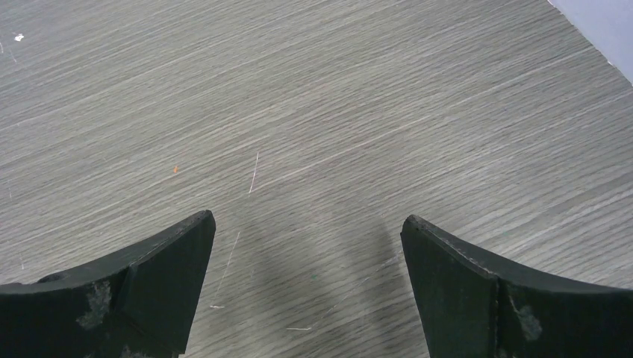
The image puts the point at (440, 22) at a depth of 24 centimetres.
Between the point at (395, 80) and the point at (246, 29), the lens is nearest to the point at (395, 80).
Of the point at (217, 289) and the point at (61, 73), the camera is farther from the point at (61, 73).
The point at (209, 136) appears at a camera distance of 22 centimetres.
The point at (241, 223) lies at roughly 20 centimetres from the camera.
